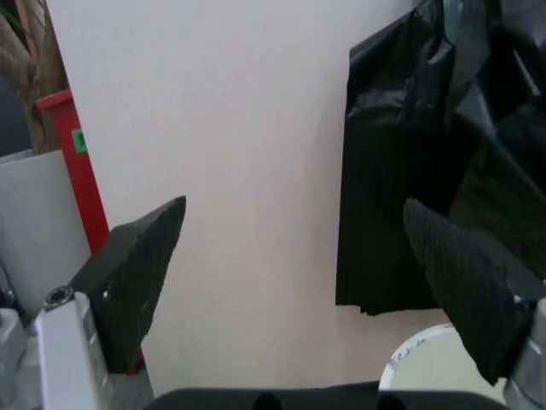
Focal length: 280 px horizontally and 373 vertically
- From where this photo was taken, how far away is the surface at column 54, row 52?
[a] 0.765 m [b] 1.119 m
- a
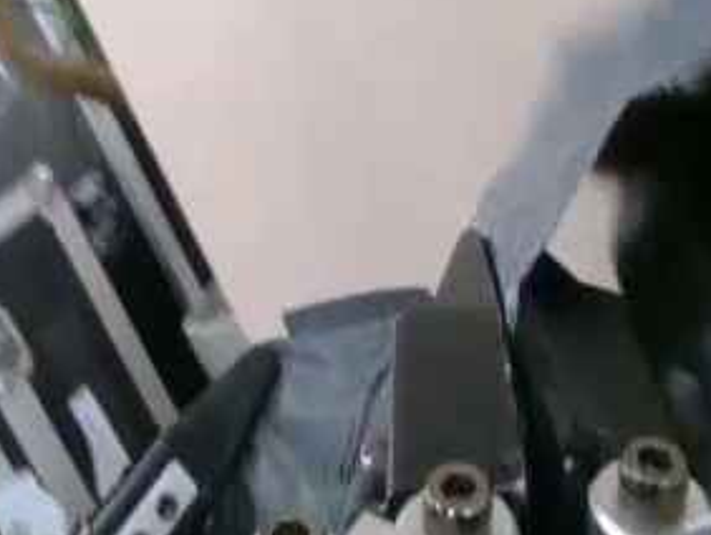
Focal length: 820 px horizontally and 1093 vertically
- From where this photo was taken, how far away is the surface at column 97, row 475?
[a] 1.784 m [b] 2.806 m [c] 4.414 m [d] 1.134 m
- d
